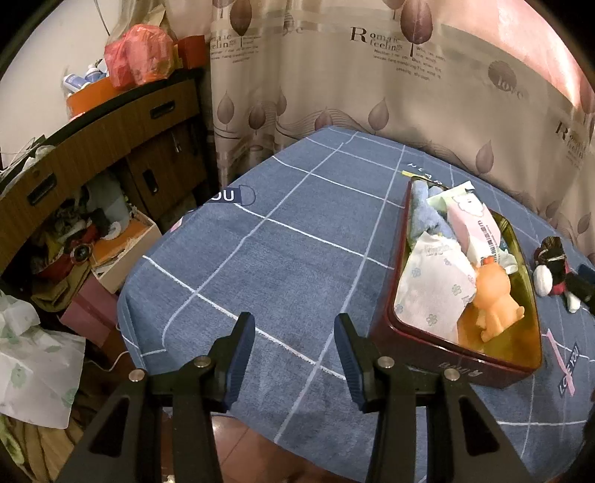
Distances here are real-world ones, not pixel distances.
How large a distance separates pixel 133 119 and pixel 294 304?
63.7 cm

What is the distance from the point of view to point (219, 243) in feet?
0.773

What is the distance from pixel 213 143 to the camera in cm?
73.9

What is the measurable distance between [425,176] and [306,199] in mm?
259

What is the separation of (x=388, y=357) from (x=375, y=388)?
1.5 centimetres

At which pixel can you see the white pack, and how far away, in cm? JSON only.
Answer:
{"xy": [433, 284], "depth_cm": 14.8}

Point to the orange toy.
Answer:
(493, 297)

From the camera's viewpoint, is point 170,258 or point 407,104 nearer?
point 170,258

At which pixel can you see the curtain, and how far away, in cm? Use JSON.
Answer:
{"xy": [372, 74], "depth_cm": 37.2}

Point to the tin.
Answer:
(446,366)

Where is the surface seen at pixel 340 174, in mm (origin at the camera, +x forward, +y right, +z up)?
(344, 76, 131)

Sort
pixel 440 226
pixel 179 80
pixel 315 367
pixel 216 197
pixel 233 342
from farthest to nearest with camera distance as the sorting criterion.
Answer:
pixel 179 80, pixel 216 197, pixel 440 226, pixel 315 367, pixel 233 342

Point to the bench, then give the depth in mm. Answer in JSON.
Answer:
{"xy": [283, 260], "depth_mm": 224}

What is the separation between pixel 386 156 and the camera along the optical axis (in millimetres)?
409

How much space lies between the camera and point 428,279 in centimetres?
15.2

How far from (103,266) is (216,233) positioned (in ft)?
1.968

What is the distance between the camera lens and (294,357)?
6.24 inches

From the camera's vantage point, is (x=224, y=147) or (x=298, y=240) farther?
(x=224, y=147)

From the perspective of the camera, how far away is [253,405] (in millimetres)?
135

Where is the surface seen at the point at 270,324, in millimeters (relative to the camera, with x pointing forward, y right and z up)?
(177, -18, -55)

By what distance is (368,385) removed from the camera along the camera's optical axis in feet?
0.215

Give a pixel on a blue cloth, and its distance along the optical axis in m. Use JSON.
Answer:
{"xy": [428, 216], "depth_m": 0.212}

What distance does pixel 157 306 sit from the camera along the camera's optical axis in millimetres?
181
